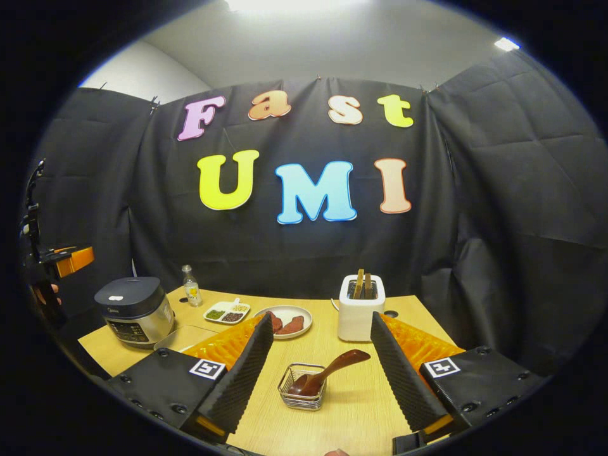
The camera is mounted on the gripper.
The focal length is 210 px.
The spot at (x=305, y=167) appears at a camera distance of 36.6 inches.
The real-world distance between the spot at (x=260, y=343) and the spot at (x=215, y=197) is approximately 38.0 inches.
In this image, the depth of the spot at (x=399, y=276) is roughly 34.4 inches.
distance from the spot at (x=244, y=233) to the spot at (x=306, y=344) is roughly 25.6 inches
